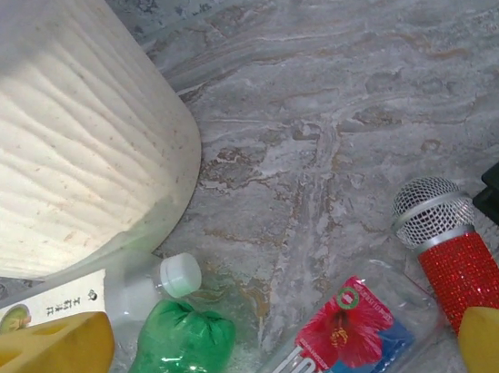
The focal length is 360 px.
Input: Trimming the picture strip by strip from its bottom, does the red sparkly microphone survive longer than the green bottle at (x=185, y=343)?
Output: yes
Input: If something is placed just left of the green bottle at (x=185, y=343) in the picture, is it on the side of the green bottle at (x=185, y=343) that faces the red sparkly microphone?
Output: no
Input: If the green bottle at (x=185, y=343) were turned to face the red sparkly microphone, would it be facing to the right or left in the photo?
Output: right
